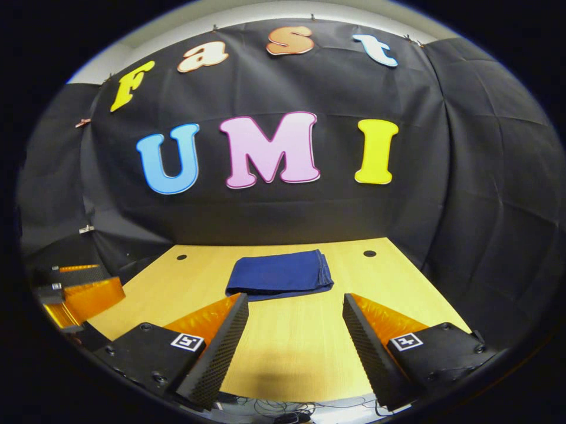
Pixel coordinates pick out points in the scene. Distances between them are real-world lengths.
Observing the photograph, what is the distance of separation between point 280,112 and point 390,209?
25.95 inches

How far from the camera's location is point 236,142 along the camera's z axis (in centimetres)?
65.6

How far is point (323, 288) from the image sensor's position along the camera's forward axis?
0.53 m

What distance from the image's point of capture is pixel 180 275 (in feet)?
2.08

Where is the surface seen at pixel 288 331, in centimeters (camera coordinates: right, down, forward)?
(1.0, 33.3, 37.7)

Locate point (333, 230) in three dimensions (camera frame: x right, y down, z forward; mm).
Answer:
(222, 92, 807)

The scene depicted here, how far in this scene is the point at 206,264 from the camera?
71.9cm

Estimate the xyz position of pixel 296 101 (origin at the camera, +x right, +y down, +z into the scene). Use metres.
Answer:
(0.049, -0.478, 0.605)

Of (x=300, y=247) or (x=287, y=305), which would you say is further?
(x=300, y=247)

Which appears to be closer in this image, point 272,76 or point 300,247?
point 272,76

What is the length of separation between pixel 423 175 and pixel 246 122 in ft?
2.60

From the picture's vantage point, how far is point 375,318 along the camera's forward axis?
93 mm

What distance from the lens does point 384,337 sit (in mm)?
69

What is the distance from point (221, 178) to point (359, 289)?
673 mm

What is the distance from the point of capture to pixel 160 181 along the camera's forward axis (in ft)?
2.28

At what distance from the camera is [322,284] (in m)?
0.52

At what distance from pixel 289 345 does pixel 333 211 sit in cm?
59.7

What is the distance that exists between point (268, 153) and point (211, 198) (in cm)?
30.8

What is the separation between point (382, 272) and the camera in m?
0.57

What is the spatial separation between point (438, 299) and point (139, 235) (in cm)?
131.9

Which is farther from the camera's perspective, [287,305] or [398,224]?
[398,224]
